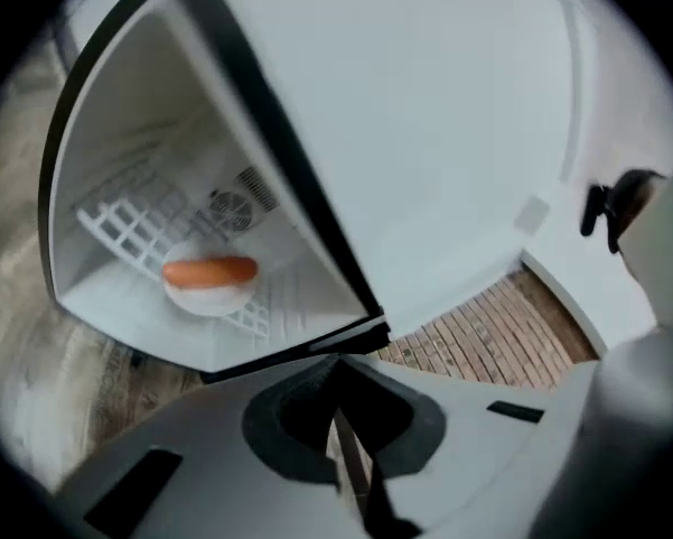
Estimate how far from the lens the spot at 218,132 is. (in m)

0.190 metres, roughly.

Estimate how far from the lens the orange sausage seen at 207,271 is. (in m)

0.219 metres, roughly.

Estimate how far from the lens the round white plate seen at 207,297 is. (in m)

0.216 metres, roughly.

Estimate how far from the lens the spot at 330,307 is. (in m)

0.285 metres, roughly.

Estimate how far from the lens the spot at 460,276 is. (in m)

0.752 metres, roughly.

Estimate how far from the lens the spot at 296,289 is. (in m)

0.344 metres, roughly.

